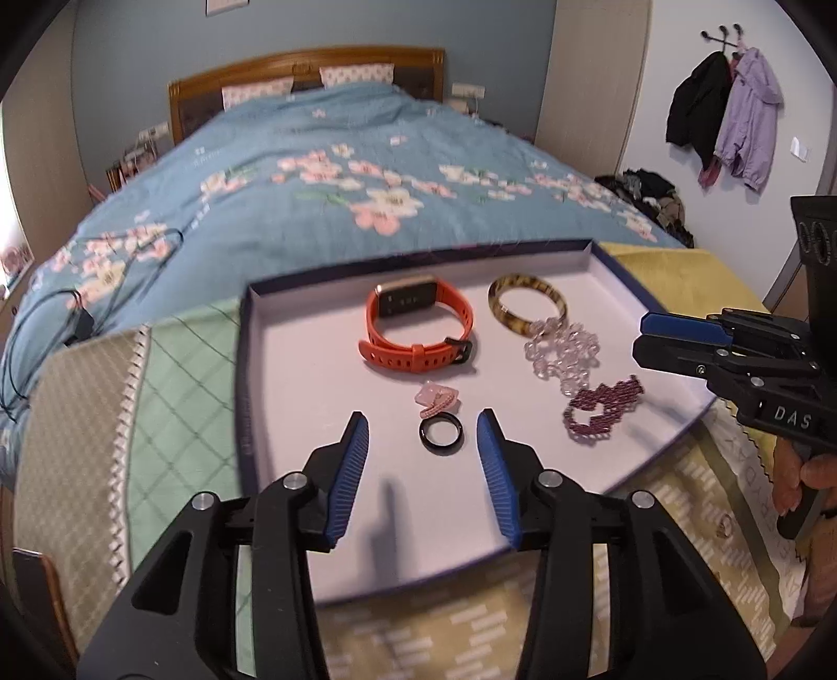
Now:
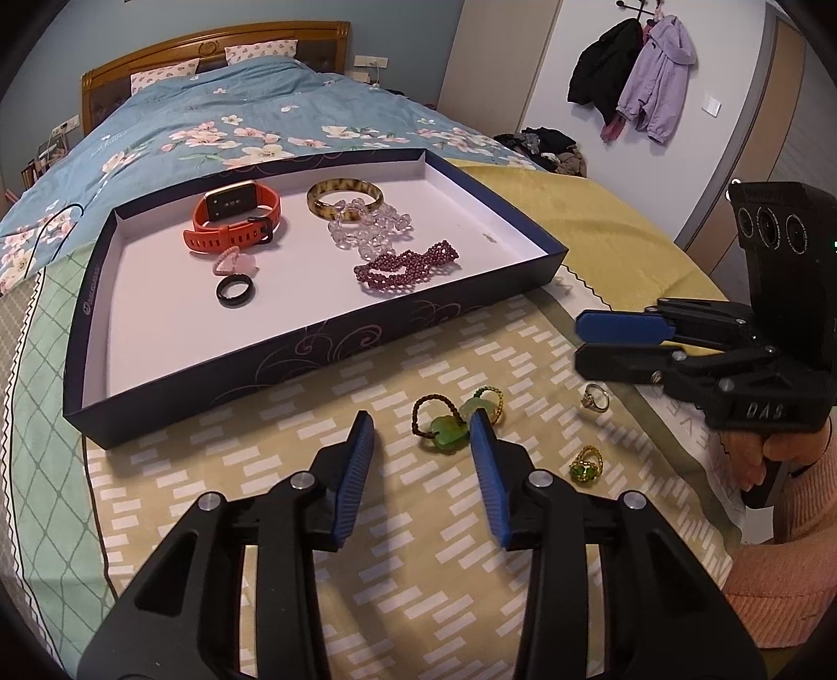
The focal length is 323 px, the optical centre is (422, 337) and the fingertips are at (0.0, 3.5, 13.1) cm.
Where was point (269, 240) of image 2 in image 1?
[463, 360]
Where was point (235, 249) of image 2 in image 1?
[433, 378]
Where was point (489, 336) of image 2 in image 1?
[663, 479]
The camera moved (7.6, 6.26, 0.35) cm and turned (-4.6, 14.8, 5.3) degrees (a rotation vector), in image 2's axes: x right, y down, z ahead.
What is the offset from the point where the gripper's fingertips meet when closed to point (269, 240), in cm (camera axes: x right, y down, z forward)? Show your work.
In image 1: (463, 360)
Lens distortion: too large to triangulate
Depth: about 18.8 cm
Right of the camera: about -10.0 cm
Down from the camera: about -6.3 cm
From the fingertips = (right, down, depth) - fingertips = (-10.0, -6.3, 18.8) - (0.0, 3.5, 13.1) = (-10.0, -9.8, 5.7) cm
Between the fingers? no
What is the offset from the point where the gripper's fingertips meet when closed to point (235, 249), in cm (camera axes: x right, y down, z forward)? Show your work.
In image 1: (433, 378)
Lens distortion: too large to triangulate
Depth: about 16.8 cm
Right of the camera: about -11.4 cm
Down from the camera: about -5.4 cm
From the fingertips = (right, down, depth) - fingertips = (-11.4, -5.4, 16.8) - (0.0, 3.5, 13.1) = (-11.4, -8.9, 3.7) cm
Between the fingers? no
